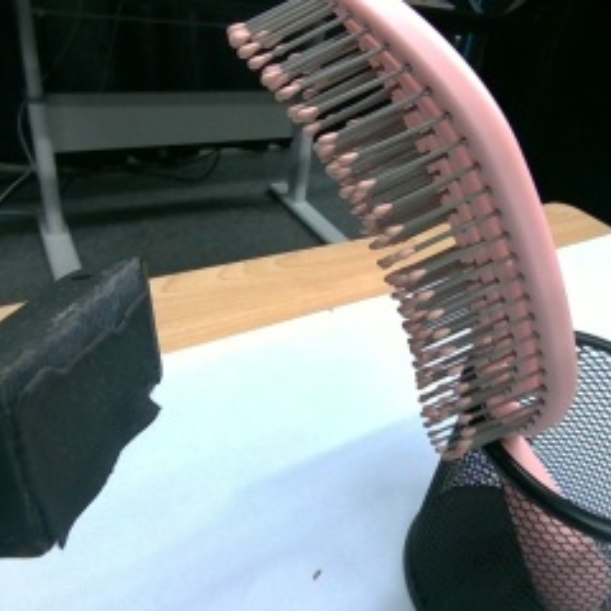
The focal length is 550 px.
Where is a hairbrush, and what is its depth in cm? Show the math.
Pixel: (398, 113)
Edge pixels: (370, 236), (523, 159)
Apparent span = √((523 - 370)² + (236 - 159)²) = 171 px
Real span ≈ 3.2 cm
Distance = focal length × real span / apparent span = 550 × 3.2 / 171 = 10.3 cm
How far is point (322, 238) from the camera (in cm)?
173.8
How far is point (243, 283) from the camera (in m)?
0.401
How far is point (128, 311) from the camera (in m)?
0.088
